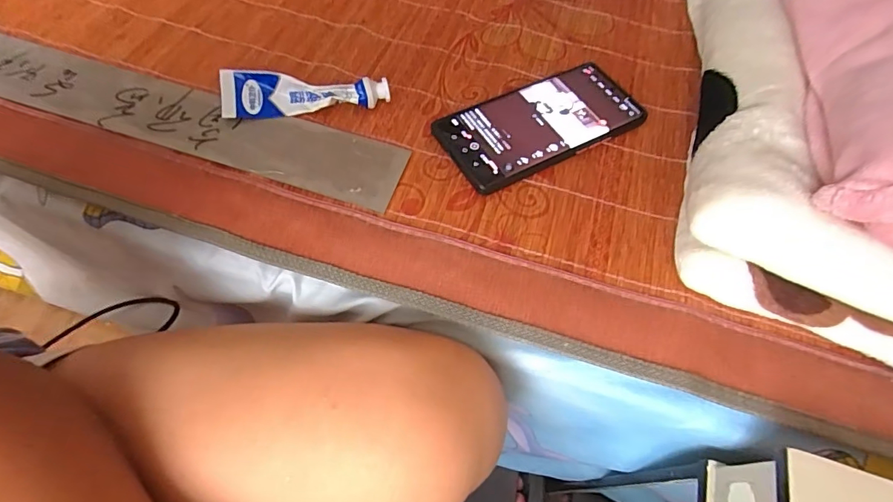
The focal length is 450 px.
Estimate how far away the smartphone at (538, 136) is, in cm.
36.0
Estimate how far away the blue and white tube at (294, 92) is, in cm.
35.2
